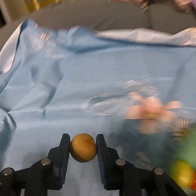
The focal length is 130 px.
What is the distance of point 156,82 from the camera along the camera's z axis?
285 mm

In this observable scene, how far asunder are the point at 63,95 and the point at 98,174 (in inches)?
7.36

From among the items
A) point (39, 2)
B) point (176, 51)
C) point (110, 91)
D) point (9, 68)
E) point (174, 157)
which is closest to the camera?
point (174, 157)

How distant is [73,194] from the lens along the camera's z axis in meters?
0.153

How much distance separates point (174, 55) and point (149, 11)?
0.194 m

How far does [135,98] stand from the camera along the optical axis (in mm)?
225

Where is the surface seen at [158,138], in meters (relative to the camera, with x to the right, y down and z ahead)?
(0.094, 0.060, 0.174)

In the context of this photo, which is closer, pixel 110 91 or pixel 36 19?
pixel 110 91

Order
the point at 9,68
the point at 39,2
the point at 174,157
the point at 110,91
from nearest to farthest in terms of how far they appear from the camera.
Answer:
the point at 174,157 → the point at 110,91 → the point at 9,68 → the point at 39,2

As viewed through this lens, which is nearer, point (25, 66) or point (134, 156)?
point (134, 156)

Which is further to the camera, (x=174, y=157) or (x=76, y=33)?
(x=76, y=33)

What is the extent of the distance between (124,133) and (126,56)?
272 mm

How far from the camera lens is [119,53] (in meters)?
0.411

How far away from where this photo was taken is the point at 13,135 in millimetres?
236

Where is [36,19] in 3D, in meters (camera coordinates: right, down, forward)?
(-0.231, -0.317, 0.390)

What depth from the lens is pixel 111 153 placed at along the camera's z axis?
0.293 ft

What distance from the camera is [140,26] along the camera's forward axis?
40.3cm

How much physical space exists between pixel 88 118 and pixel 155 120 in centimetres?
12.2

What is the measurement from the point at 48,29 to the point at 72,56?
0.434 feet

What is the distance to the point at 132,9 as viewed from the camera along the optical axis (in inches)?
15.10

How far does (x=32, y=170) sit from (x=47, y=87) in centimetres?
25.9

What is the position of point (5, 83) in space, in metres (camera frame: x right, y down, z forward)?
(-0.329, -0.058, 0.367)

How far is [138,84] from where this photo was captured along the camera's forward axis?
0.931ft
